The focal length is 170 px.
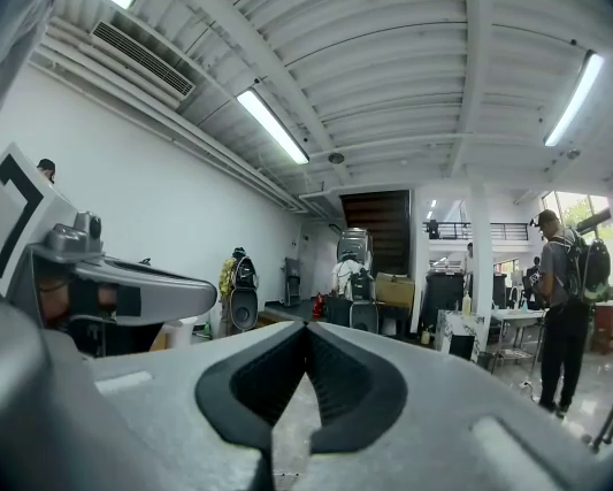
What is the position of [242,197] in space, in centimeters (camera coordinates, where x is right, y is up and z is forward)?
(-114.1, 84.9, 290.6)

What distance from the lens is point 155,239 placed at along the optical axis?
1.730 metres

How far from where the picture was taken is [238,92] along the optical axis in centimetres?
145.6

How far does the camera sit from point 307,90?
4.665ft

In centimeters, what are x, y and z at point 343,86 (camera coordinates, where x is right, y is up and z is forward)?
(36.7, 157.4, 133.2)

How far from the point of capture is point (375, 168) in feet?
8.604

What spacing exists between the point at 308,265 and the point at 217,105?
4.348m

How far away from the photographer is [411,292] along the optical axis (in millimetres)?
2216

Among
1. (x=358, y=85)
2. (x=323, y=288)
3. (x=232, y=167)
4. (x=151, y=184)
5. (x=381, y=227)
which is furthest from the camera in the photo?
(x=323, y=288)

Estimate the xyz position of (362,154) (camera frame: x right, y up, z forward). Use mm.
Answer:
(843, 1353, 2339)

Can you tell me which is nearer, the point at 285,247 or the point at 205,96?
the point at 205,96

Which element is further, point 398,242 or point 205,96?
point 398,242

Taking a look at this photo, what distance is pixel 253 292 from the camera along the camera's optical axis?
2.082 metres

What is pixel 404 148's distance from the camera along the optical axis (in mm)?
2033

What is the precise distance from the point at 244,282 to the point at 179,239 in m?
1.053

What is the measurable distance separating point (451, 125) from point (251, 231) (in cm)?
343.3

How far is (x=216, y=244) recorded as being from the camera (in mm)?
2519

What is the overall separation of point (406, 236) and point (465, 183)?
5.378ft

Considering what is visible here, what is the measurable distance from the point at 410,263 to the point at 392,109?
2.705 m

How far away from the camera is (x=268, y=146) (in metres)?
2.408

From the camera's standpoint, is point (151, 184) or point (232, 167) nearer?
point (151, 184)

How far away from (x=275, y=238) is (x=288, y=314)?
1607 millimetres

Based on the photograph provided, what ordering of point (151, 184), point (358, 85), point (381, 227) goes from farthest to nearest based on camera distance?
point (381, 227) → point (151, 184) → point (358, 85)
